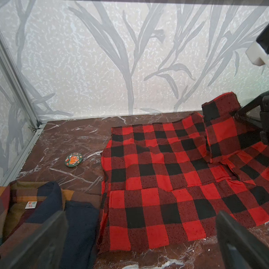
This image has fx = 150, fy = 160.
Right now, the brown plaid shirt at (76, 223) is 23.9 cm from the gripper tips.
